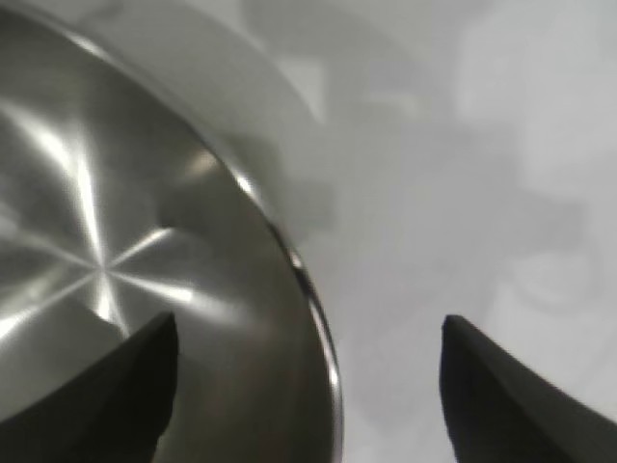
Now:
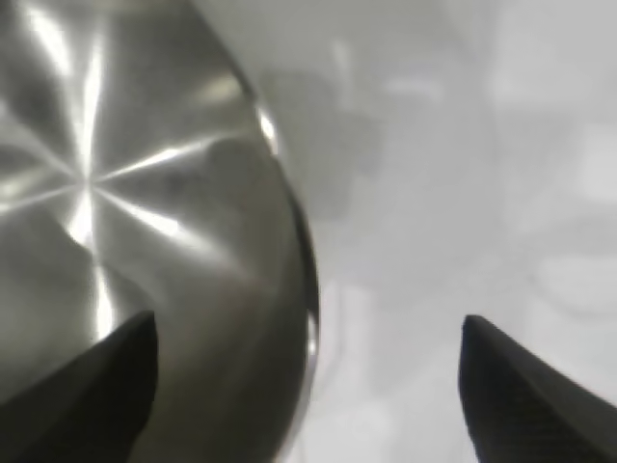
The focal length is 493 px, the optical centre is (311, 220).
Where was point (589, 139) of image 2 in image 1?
[311, 202]
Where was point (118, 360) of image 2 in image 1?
on the gripper
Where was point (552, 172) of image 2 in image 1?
[297, 232]
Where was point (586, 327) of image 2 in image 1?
[379, 348]
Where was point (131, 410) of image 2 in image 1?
on the gripper
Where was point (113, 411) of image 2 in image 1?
on the gripper
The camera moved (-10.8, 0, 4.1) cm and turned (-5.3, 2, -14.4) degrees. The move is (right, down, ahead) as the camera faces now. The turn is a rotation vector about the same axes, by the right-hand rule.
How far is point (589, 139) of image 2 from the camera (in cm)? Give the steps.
Same point in image 1: (311, 202)
Lens distortion: small
Without the rotation = (311, 202) rotated by (5.3, -2, 14.4) degrees = (304, 155)
Shift in x = 304 − 589 = -285 px
Pixels from centre = 304 − 311 = -7 px
Depth = (focal length × move right − pixels from centre × move ahead) ÷ shift = (493 × (-10.8) − (-7) × 4.1) ÷ (-285) = (-5324.4 − (-28.7)) ÷ (-285) = -5295.7 ÷ (-285) = 18.6 cm
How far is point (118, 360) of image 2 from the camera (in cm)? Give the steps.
Same point in image 1: it moves with the camera, so can't triangulate
Estimated depth ≈ 9.8 cm
